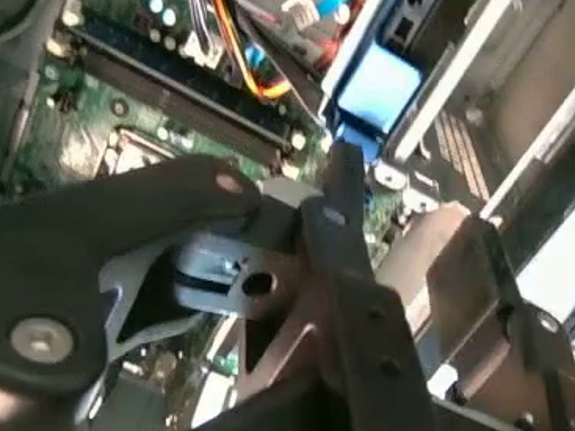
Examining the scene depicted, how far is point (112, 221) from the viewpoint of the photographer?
0.298 ft

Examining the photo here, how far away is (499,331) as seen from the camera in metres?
0.112

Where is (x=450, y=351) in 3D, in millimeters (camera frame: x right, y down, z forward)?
(34, 28, 124)

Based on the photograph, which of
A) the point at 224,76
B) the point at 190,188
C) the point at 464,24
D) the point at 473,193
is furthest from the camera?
the point at 224,76

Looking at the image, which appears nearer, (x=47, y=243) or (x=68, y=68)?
(x=47, y=243)

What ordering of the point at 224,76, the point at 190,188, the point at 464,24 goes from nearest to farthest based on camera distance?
1. the point at 190,188
2. the point at 464,24
3. the point at 224,76

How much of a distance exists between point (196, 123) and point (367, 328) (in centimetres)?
32.1

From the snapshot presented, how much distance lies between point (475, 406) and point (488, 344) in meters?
0.012

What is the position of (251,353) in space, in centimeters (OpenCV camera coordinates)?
(-0.6, 2.4, 11.0)

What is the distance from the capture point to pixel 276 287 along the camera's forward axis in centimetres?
10.8

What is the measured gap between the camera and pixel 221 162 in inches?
4.58

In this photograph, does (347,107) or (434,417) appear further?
(347,107)

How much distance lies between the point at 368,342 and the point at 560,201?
169 millimetres

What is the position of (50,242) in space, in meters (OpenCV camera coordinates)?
(-0.030, 0.004, 0.083)

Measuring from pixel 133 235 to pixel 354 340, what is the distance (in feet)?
0.112

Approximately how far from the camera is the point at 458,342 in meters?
0.122

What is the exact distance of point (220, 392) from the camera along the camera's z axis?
1.579 ft

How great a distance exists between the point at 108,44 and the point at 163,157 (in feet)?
0.261

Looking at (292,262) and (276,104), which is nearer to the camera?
(292,262)

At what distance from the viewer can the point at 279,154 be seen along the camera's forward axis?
0.389 meters

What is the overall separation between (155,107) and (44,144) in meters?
0.084

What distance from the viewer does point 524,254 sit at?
0.234m

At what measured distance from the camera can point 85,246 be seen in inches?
3.32
